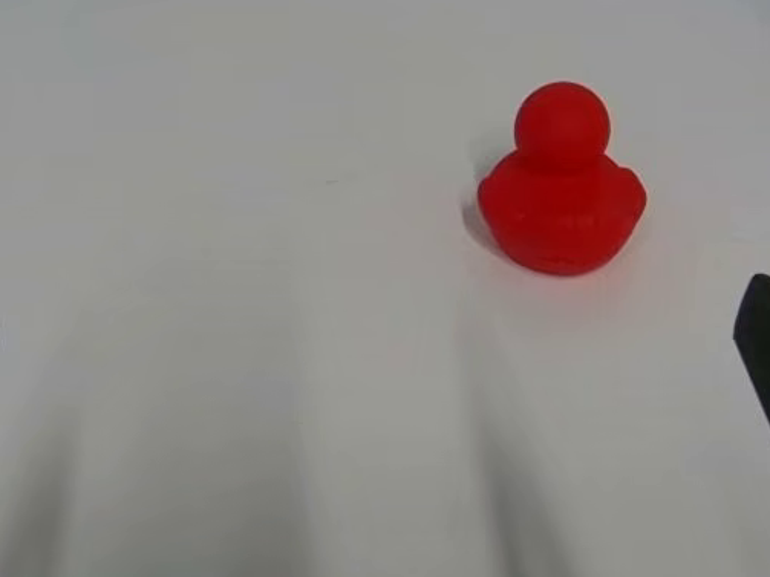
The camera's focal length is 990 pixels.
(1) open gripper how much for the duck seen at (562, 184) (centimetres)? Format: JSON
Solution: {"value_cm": 4.1}
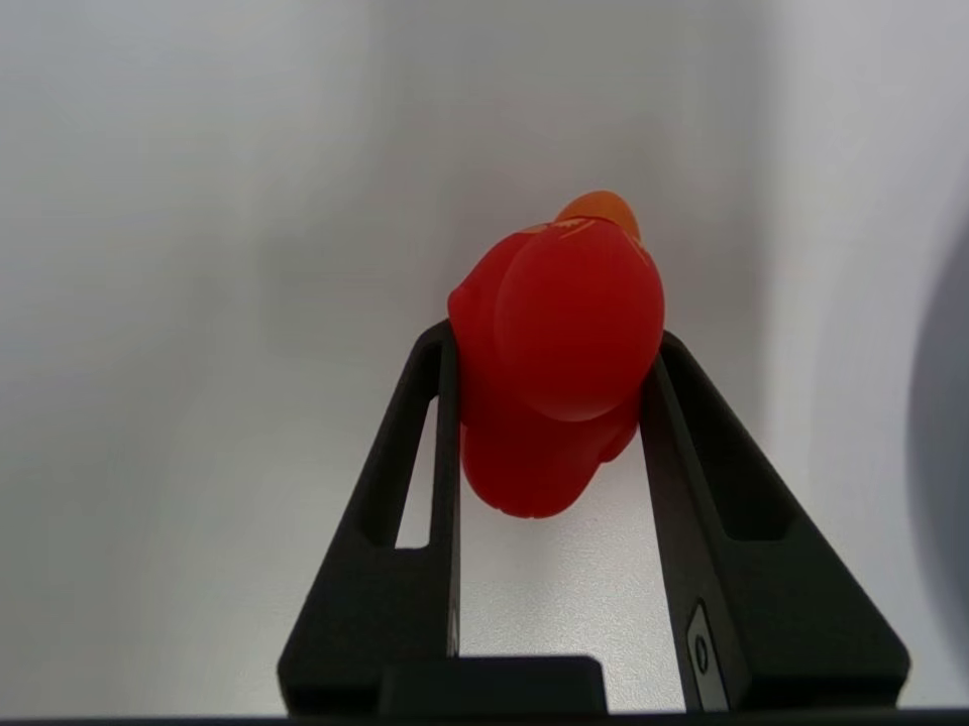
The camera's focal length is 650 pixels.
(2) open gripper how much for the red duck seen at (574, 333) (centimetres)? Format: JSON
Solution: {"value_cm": 3.3}
